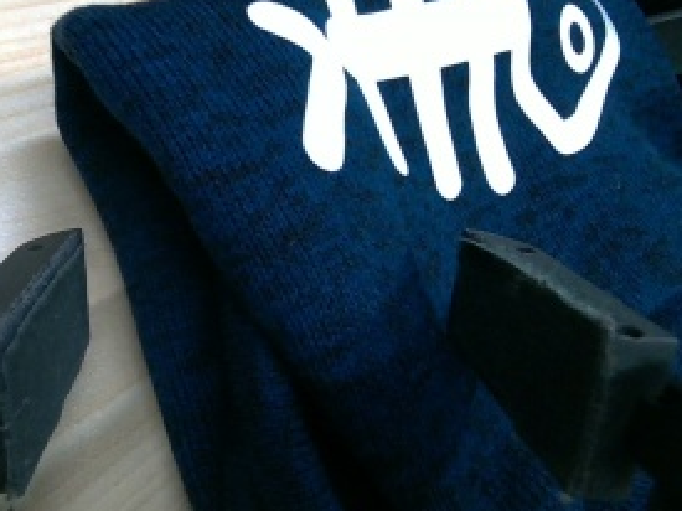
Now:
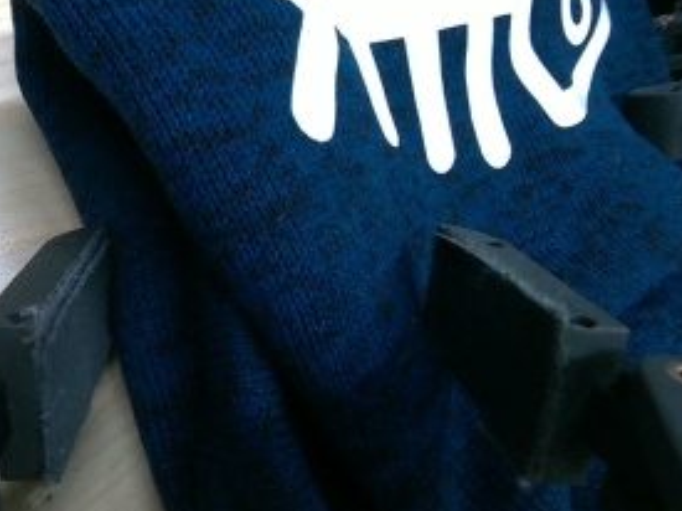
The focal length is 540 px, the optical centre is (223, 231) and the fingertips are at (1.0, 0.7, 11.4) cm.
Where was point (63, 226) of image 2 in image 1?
[97, 256]
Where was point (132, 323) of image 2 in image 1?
[161, 344]
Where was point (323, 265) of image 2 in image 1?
[331, 285]
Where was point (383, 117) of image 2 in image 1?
[391, 148]
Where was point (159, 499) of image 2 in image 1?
[190, 507]
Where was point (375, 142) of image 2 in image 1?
[385, 170]
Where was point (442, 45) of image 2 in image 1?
[445, 82]
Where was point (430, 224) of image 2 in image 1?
[444, 245]
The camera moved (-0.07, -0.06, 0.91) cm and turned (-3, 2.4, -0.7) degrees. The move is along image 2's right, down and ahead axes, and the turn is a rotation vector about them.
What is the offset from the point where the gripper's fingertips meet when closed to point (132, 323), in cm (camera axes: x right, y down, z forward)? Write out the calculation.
In image 1: (161, 344)
Lens distortion: small
Without the rotation = (161, 344) rotated by (3, -2.4, 0.7) degrees = (137, 314)
Shift in y = 314 − 323 = -9 px, too small to triangulate
Estimated depth ≈ 8.7 cm
Right of the camera = (x − centre x) × depth ÷ focal length = (132 − 223) × 8.7 ÷ 540 = -1.5 cm
Down from the camera = (y − centre y) × depth ÷ focal length = (323 − 231) × 8.7 ÷ 540 = 1.5 cm
Offset = (right, down, depth) − fingertips = (-1.5, 1.5, 8.7) − (1.0, 0.7, 11.4) = (-2.5, 0.8, -2.7) cm
Would the fingertips close on that exact spot? maybe
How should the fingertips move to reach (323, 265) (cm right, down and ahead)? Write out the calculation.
In image 1: (331, 285)
Lens distortion: small
Without the rotation = (331, 285) rotated by (3, -2.4, 0.7) degrees = (307, 257)
Shift in x = 307 − 323 = -16 px
Pixels from centre = 307 − 223 = 84 px
Depth = (focal length × move right − pixels from centre × move ahead) ÷ shift = (540 × (-0.07) − 84 × 0.91) ÷ (-16) = (-37.8 − 76.44) ÷ (-16) = -114.24 ÷ (-16) = 7.1 cm
Right of the camera = (x − centre x) × depth ÷ focal length = (323 − 223) × 7.1 ÷ 540 = 1.3 cm
Down from the camera = (y − centre y) × depth ÷ focal length = (265 − 231) × 7.1 ÷ 540 = 0.4 cm
Offset = (right, down, depth) − fingertips = (1.3, 0.4, 7.1) − (1.0, 0.7, 11.4) = (0.3, -0.3, -4.3) cm
Would the fingertips close on that exact spot? maybe
